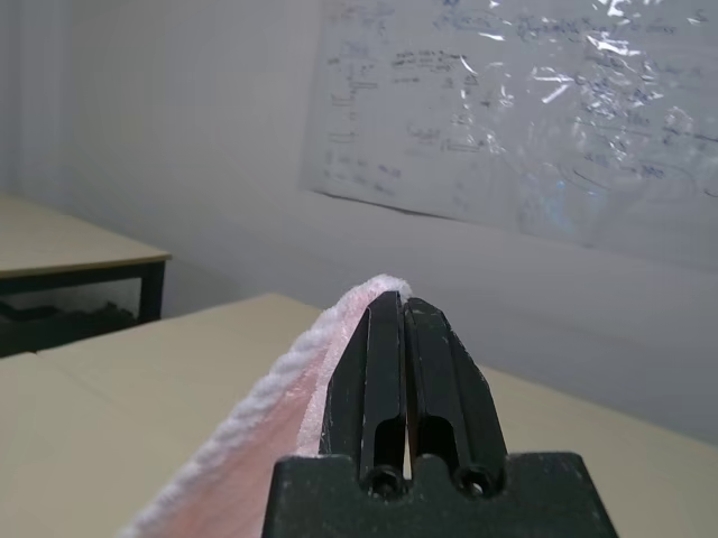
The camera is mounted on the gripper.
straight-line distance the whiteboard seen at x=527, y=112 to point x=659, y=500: 89.1 cm
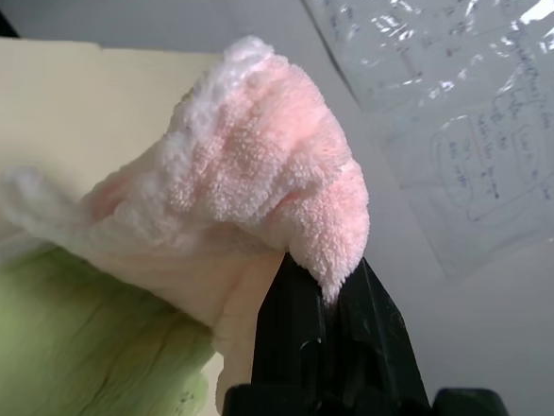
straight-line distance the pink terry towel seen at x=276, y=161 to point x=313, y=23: 121.3 cm
